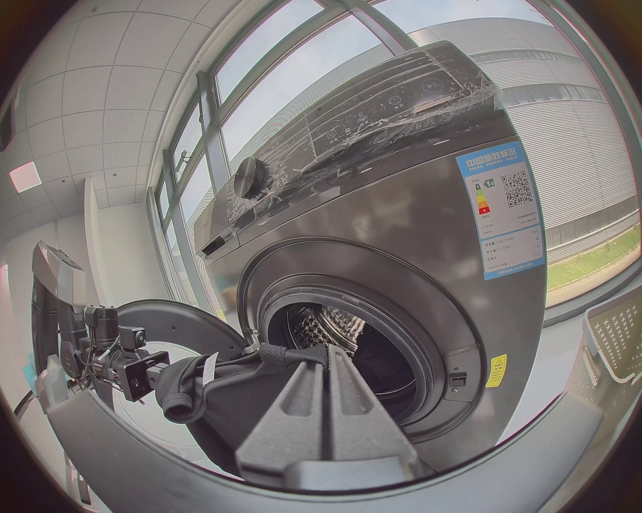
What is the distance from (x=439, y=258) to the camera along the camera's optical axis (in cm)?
13.7

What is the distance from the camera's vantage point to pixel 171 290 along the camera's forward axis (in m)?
2.57

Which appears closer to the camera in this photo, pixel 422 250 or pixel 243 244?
pixel 422 250

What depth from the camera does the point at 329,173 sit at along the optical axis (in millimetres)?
164

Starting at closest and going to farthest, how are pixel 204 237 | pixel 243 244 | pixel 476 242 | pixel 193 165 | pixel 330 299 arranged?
pixel 476 242 → pixel 330 299 → pixel 243 244 → pixel 204 237 → pixel 193 165

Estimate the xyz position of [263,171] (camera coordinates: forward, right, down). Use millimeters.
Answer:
(210, -77, -113)

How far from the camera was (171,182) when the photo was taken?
6.630ft

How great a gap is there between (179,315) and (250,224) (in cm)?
24.5

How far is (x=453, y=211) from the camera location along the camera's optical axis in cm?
12.1

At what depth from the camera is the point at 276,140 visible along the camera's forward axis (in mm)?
197

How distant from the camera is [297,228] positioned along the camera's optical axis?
207 millimetres

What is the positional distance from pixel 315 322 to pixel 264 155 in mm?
555

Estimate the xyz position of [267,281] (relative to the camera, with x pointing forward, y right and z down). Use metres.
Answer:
(0.279, -0.090, 0.042)

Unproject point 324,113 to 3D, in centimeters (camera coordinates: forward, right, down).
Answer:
(15.5, 0.3, -15.4)

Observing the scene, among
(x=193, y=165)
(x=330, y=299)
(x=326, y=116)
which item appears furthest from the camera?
(x=193, y=165)

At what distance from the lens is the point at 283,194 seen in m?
0.20

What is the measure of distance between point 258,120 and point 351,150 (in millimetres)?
1379

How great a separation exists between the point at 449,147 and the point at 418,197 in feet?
0.17

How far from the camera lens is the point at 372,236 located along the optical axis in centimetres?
16.5

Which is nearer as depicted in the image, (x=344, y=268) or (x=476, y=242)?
(x=476, y=242)

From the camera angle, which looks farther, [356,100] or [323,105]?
[323,105]

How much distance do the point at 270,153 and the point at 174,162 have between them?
314.2 centimetres

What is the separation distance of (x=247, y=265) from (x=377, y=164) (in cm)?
24.5
